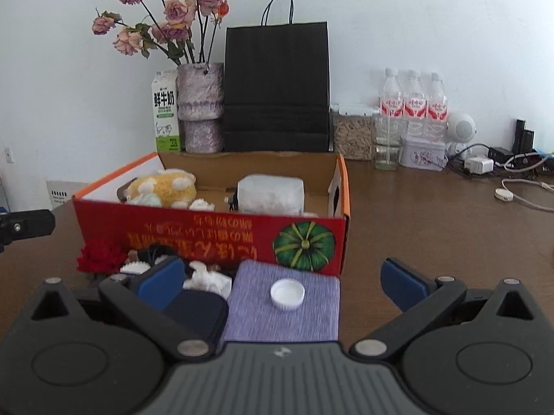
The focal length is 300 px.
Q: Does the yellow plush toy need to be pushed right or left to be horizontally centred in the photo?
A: right
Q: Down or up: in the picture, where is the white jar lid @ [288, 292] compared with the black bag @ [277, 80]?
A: down
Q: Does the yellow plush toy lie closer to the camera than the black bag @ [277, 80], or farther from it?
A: closer
